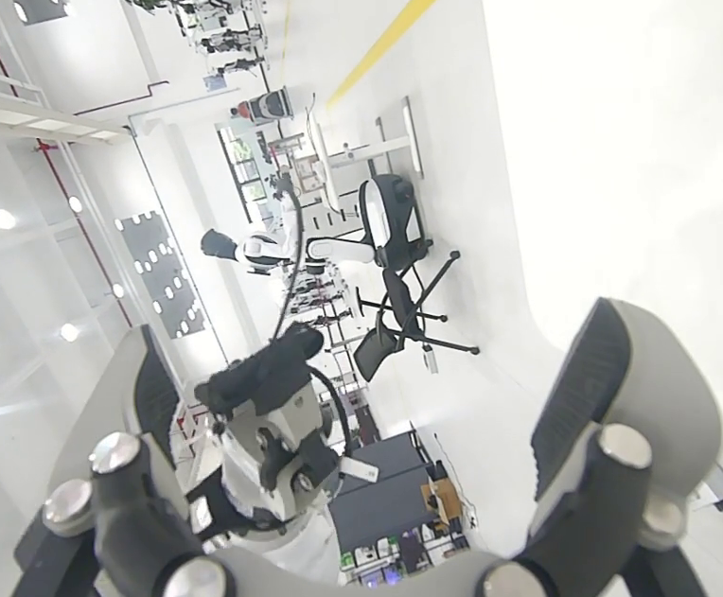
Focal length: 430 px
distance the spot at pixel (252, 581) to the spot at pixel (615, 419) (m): 0.07
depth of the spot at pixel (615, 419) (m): 0.08
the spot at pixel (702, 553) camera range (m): 1.30
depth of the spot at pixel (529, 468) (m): 2.43
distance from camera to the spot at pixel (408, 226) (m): 3.00
